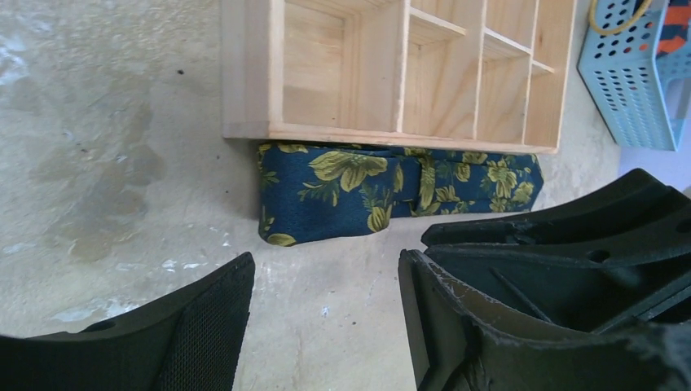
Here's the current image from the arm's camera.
The 3D distance between point [424, 33] and point [497, 199] comes to 20 cm.
The 3D distance between point [269, 339] and point [119, 101] comes to 16 cm.
The 3D distance between point [621, 261] and point [335, 209] comes to 13 cm.
Between point [269, 339] and point [570, 17], the one that comes first in depth is point [269, 339].
